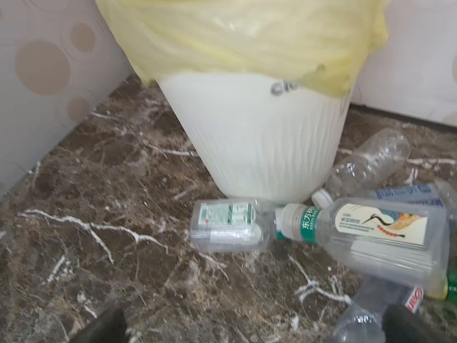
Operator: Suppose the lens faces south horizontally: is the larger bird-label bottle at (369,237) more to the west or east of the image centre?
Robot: West
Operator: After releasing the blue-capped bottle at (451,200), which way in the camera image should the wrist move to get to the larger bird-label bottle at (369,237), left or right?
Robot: Left
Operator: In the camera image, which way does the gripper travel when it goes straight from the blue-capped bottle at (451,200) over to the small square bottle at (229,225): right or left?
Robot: Left
